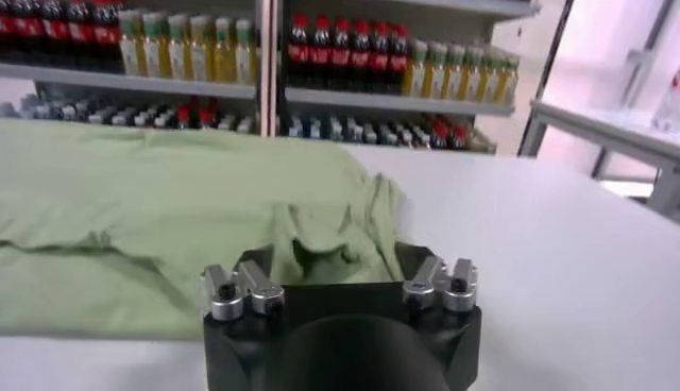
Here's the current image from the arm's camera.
farther from camera (the surface at <271, 44> vs the surface at <371, 99>): surface at <371, 99>
depth excess of the surface at <614, 24> over the surface at <205, 65> (metres): 0.7
the surface at <571, 79> range from camera (metres): 2.0
